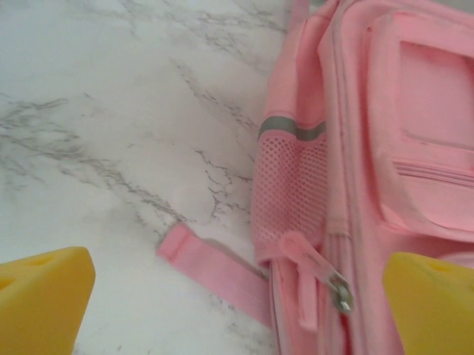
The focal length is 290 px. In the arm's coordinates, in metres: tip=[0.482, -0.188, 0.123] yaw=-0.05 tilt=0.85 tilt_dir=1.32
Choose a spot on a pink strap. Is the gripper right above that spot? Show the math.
Pink strap: at (211, 270)
Spot straight below the gripper: (203, 268)
Offset right in the picture: about 0.006 m
Offset up in the picture: about -0.002 m
Picture right, in the arm's axes = (cos(yaw), sin(yaw)) = (cos(-0.05), sin(-0.05)) = (0.999, -0.050)
Picture up, in the arm's axes = (-sin(yaw), cos(yaw)) = (0.050, 0.999)
Move = offset right * picture right + offset up * picture up = 0.006 * (0.999, -0.050) + (-0.002) * (0.050, 0.999) = (0.006, -0.002) m
Goal = tip + move = (0.482, -0.188) + (0.006, -0.002) = (0.488, -0.190) m
Distance to move = sqrt(0.006^2 + (-0.002)^2) = 0.006 m
Lined up (within 0.02 m)? 0.006 < 0.02, so yes
